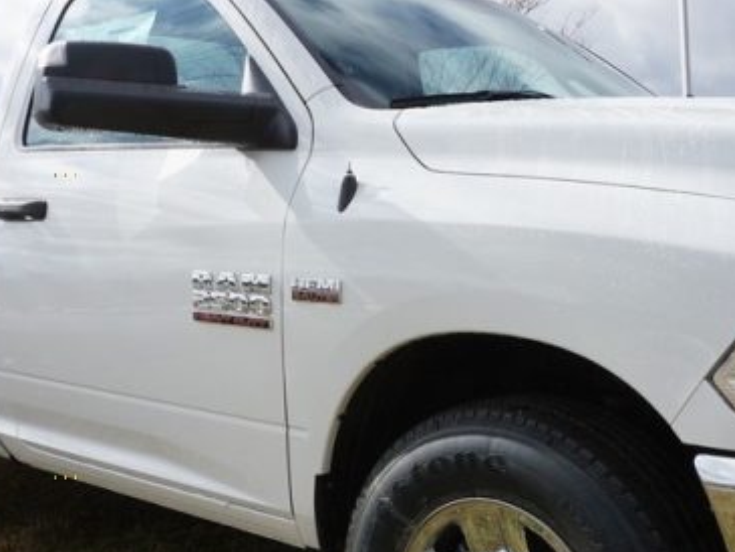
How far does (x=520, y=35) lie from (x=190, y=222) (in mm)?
1324

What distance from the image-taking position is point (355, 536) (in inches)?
99.8

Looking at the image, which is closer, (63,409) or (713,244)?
(713,244)

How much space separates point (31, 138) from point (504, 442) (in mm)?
2053

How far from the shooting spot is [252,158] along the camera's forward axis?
2822 mm

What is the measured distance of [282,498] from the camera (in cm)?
278

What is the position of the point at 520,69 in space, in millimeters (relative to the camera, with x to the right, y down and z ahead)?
(436, -582, 3255)

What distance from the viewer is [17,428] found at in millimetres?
3696

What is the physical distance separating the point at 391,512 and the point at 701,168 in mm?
976

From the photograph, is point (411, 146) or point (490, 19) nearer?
point (411, 146)

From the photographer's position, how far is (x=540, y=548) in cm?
229

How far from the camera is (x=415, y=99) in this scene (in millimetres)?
2836

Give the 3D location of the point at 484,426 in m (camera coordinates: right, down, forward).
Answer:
(0.24, 0.31, 2.32)

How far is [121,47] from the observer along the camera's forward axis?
109 inches

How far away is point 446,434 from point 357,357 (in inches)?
11.1

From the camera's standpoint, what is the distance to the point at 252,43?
2.98 meters

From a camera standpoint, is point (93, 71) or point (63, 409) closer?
point (93, 71)

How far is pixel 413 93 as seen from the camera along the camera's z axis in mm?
2866

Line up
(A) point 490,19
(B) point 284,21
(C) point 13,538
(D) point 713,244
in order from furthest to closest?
(C) point 13,538 > (A) point 490,19 > (B) point 284,21 > (D) point 713,244

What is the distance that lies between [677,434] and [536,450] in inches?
11.6

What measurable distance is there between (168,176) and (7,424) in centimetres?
121

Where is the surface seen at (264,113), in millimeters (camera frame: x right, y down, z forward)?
(-237, -376, 2728)

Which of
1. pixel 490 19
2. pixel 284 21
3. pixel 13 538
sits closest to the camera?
pixel 284 21
